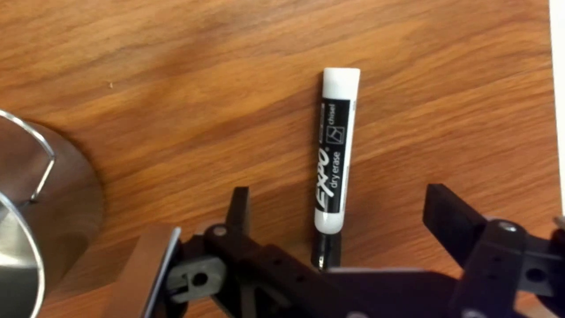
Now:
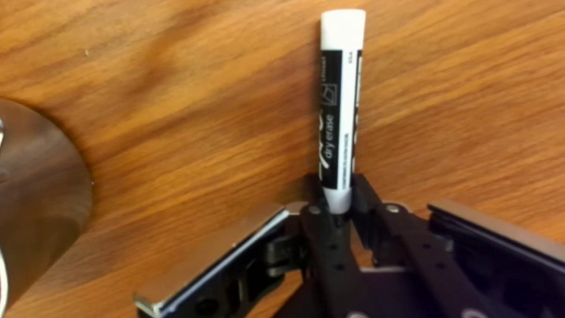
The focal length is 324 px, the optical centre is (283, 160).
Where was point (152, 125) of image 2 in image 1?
[163, 150]
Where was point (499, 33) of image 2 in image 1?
[458, 92]
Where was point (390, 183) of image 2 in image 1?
[367, 209]
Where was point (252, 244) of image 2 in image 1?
on the gripper
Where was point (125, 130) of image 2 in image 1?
[139, 154]
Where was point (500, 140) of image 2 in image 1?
[457, 177]
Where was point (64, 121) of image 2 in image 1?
[83, 143]
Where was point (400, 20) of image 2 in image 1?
[380, 76]
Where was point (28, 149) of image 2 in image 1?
[59, 171]
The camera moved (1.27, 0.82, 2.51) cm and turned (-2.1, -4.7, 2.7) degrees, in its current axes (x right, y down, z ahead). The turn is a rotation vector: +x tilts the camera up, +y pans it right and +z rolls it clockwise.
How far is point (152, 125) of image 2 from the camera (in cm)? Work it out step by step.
Match in image 1: (163, 150)
Lens distortion: small
Without the rotation = (163, 150) rotated by (2.1, 4.7, -2.7) degrees = (192, 143)
Disparity in x = 192 - 152 = 40 px
Pixels from centre = 192 - 283 = -91 px
Depth = (focal length * move right - pixels from centre * move ahead) / disparity = (324 * 1.27 - (-91) * 2.51) / 40 = (411.48 - (-228.41)) / 40 = 639.89 / 40 = 16.0 cm
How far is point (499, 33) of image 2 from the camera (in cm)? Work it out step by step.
Match in image 1: (458, 92)
Lens distortion: small
Without the rotation = (458, 92) rotated by (2.1, 4.7, -2.7) degrees = (492, 66)
Disparity in y = 66 - 33 = 33 px
Pixels from centre = 66 - 160 = -94 px
Depth = (focal length * move down - pixels from centre * move ahead) / disparity = (324 * 0.82 - (-94) * 2.51) / 33 = (265.68 - (-235.94)) / 33 = 501.62 / 33 = 15.2 cm
